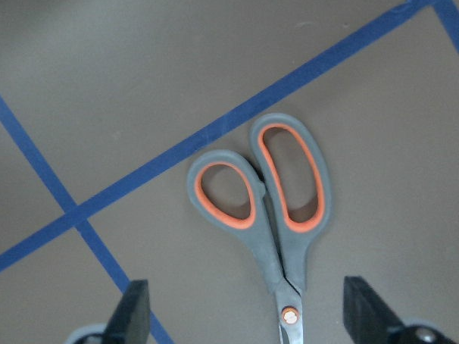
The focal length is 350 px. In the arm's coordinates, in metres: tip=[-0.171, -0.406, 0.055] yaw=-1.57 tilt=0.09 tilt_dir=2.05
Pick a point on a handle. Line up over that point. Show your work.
Handle: pixel (295, 245)
Going straight down, the gripper lands at: (246, 244)
Offset right in the image ≈ 0.029 m
Offset up in the image ≈ 0.000 m
Image right, in the arm's axes = (cos(yaw), sin(yaw)) = (cos(-1.57), sin(-1.57)) = (0.001, -1.000)
Image up, in the arm's axes = (-sin(yaw), cos(yaw)) = (1.000, 0.001)
Move = offset right · image right + offset up · image up = 0.029 · (0.001, -1.000) + 0.000 · (1.000, 0.001) = (0.000, -0.029) m
Goal = tip + move = (-0.171, -0.406) + (0.000, -0.029) = (-0.171, -0.435) m
Distance to move = √(0.000² + (-0.029)²) = 0.029 m
Lined up before the move (within 0.02 m)? 0.029 ≥ 0.02, so no
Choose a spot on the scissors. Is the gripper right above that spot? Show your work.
Scissors: pixel (285, 279)
Going straight down, the gripper lands at: (246, 244)
Offset right in the image ≈ 0.024 m
Offset up in the image ≈ -0.023 m
Image right, in the arm's axes = (cos(yaw), sin(yaw)) = (cos(-1.57), sin(-1.57)) = (0.001, -1.000)
Image up, in the arm's axes = (-sin(yaw), cos(yaw)) = (1.000, 0.001)
Move = offset right · image right + offset up · image up = 0.024 · (0.001, -1.000) + (-0.023) · (1.000, 0.001) = (-0.023, -0.024) m
Goal = tip + move = (-0.171, -0.406) + (-0.023, -0.024) = (-0.194, -0.430) m
Distance to move = √((-0.023)² + (-0.024)²) = 0.033 m
Lined up (within 0.02 m)? 0.033 ≥ 0.02, so no
